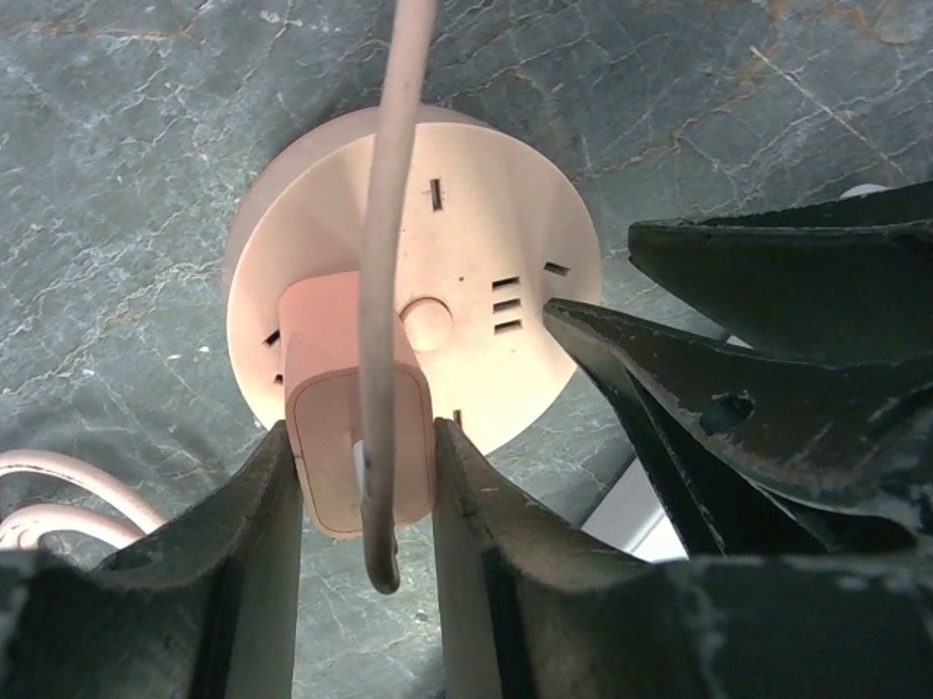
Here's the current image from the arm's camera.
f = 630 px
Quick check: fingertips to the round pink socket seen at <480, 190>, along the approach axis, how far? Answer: 4.3cm
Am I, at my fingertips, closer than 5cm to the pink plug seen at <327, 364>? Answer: yes
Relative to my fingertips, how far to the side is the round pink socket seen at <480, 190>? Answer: right 2.6cm
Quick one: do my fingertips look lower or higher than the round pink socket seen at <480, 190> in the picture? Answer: lower
